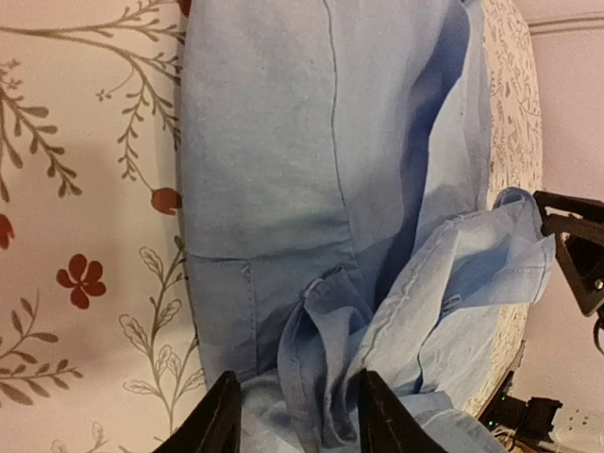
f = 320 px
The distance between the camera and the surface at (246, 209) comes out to 0.109 meters.
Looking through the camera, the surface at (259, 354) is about 0.117 meters away.
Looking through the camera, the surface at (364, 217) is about 0.141 meters away.
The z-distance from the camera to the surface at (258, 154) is 0.109 meters.
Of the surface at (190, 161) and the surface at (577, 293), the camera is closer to the surface at (190, 161).
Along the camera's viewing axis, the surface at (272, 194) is 0.113 meters out.
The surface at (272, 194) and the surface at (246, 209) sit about 0.011 meters from each other.
